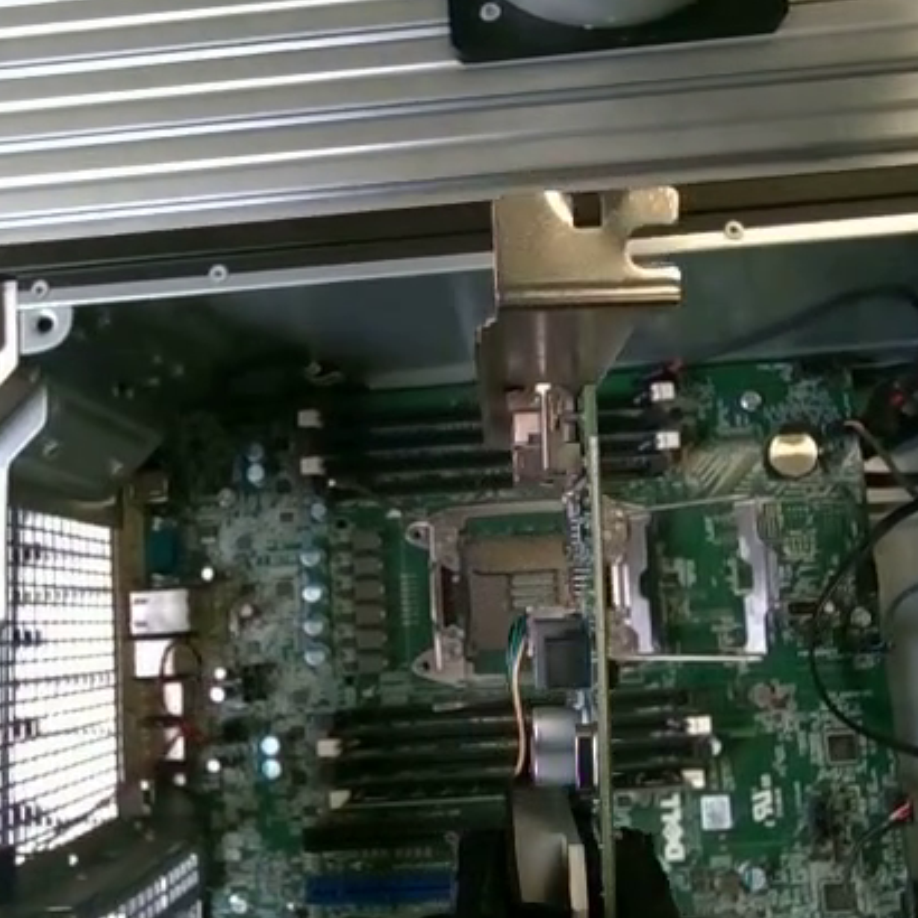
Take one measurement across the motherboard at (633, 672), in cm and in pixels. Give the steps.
Actual size ~ 28.9 cm
Edges: (190, 694), (881, 661)
Size in the image = sqrt((881 - 190)**2 + (694 - 661)**2) = 692 px
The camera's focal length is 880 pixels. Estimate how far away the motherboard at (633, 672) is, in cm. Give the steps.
Depth = focal length * actual size / size in the image = 880 * 28.9 / 692 = 36.8 cm
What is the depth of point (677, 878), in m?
0.35
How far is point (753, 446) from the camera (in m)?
0.37
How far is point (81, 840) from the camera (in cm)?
30.5
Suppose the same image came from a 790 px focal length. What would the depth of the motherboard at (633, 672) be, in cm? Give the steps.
Depth = focal length * actual size / size in the image = 790 * 28.9 / 692 = 33.0 cm
